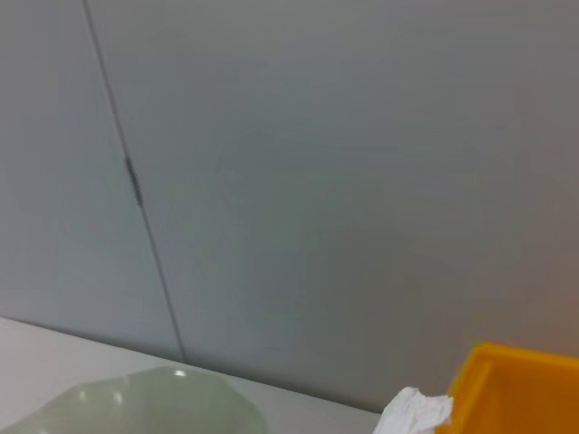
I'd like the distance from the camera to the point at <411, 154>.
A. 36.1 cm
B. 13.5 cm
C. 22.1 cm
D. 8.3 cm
A.
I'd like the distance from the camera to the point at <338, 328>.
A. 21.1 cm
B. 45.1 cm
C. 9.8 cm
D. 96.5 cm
B.
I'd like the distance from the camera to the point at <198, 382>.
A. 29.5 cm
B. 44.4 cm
B.
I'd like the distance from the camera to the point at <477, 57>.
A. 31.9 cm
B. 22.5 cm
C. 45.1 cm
A.
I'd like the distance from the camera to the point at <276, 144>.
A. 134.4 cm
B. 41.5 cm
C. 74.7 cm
B.
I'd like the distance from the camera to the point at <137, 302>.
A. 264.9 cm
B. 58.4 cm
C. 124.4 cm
B.
